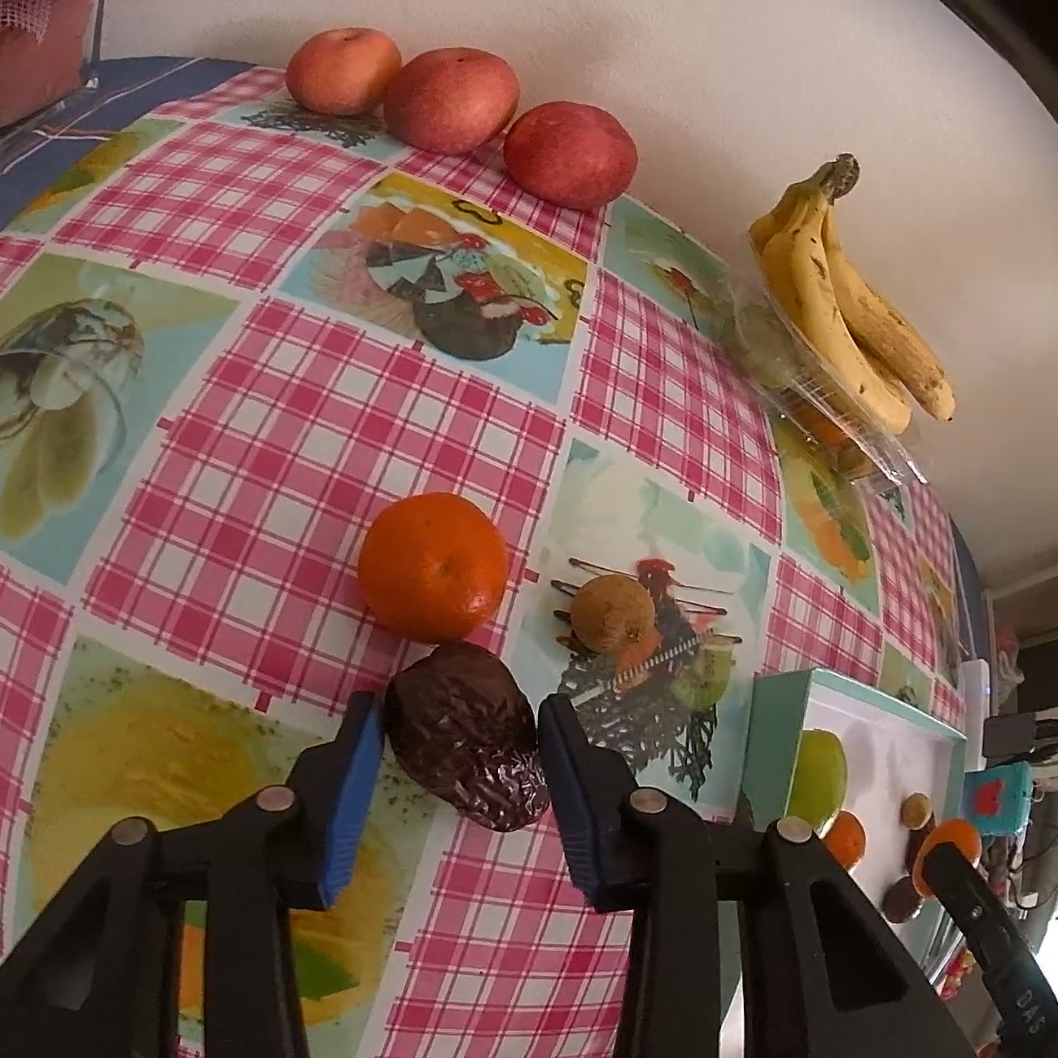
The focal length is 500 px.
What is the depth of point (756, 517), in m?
0.202
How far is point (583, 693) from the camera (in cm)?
15.7
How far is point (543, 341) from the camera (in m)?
0.187
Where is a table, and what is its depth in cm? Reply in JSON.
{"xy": [253, 456], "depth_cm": 14.0}
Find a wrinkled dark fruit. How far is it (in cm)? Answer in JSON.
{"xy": [466, 737], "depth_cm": 10.8}
